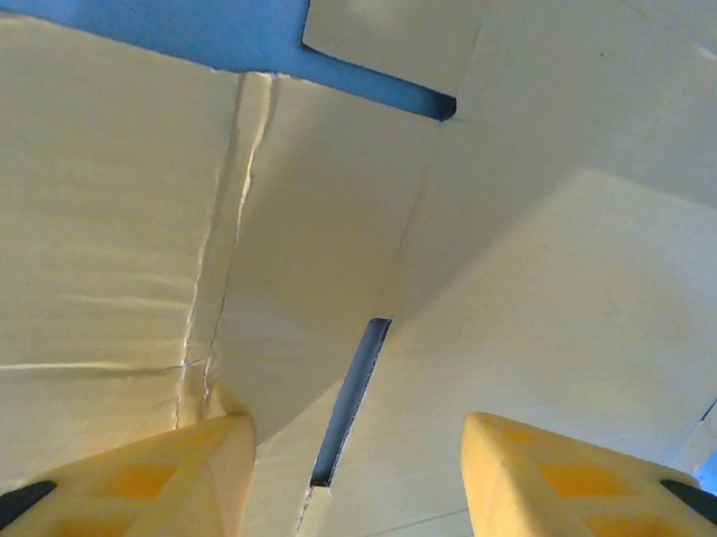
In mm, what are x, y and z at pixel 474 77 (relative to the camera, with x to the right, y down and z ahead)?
(22, -34, 78)

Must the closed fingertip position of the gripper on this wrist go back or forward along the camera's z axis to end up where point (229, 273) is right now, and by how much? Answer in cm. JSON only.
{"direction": "back", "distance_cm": 1.8}

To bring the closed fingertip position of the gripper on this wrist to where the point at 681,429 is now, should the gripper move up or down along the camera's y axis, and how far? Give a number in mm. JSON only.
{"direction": "down", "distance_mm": 42}

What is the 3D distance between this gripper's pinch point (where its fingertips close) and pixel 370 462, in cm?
2.7

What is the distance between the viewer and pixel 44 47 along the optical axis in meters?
0.053

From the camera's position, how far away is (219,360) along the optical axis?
3.20 inches

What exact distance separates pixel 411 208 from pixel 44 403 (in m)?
0.072

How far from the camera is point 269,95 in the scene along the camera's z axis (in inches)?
2.59

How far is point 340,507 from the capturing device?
0.118 m

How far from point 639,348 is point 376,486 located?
0.104 m

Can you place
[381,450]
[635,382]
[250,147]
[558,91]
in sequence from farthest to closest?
[635,382] → [381,450] → [558,91] → [250,147]

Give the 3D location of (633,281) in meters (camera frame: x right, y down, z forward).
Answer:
(0.084, 0.003, 0.130)

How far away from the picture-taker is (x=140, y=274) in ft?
0.225

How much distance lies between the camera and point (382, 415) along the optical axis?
108 millimetres

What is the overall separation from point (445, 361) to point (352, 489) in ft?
0.143

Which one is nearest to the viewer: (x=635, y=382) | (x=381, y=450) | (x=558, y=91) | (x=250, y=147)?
(x=250, y=147)

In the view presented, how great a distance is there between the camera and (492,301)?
0.106m

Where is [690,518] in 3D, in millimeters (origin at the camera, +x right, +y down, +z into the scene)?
(43, 32, 56)

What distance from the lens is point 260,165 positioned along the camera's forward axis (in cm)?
6.9

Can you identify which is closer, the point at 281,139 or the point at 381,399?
the point at 281,139

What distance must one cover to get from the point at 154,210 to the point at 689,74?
0.120m

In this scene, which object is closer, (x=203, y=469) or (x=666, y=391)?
(x=203, y=469)

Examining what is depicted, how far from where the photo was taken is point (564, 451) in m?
0.072

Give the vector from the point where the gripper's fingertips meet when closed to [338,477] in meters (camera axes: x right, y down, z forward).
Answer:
(-0.004, 0.018, 0.019)

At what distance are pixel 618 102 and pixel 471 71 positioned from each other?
0.042 m

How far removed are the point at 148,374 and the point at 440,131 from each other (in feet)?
0.223

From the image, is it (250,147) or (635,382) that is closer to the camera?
(250,147)
